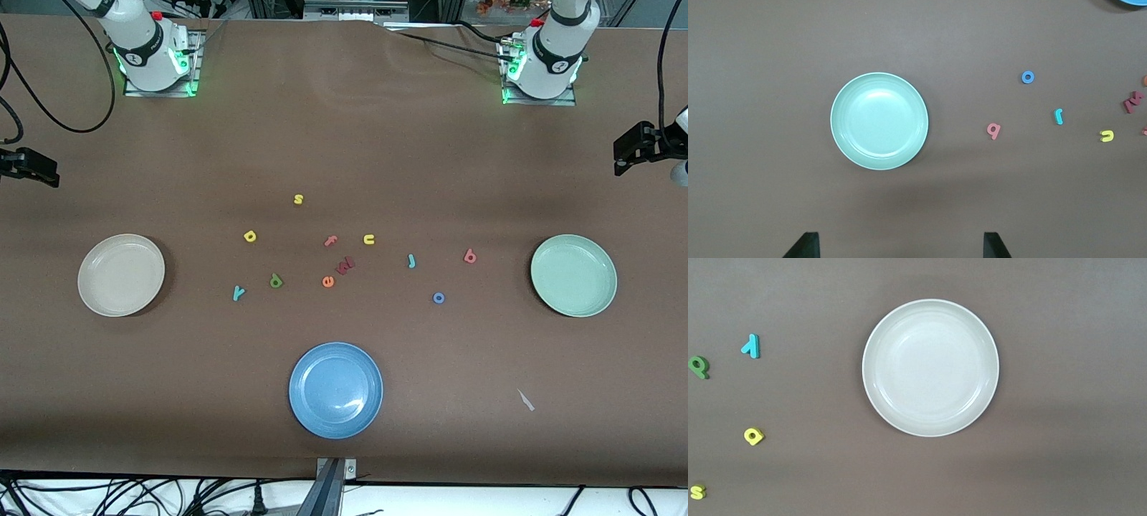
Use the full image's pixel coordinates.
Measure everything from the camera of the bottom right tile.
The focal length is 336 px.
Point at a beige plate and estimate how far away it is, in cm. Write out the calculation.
Pixel: (930, 367)
Endpoints: (930, 298), (930, 437)
Span in pixels = 437 − 298 = 139 px
Real span ≈ 20.1 cm
Distance = focal length × real span ÷ span in pixels = 336 × 20.1 ÷ 139 = 48.6 cm
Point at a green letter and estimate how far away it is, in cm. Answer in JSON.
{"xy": [698, 366], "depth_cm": 50.9}
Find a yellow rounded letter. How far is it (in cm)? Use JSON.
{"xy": [754, 436], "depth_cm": 53.9}
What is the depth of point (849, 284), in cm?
47.7
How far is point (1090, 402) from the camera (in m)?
0.522
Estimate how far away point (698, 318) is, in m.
0.489
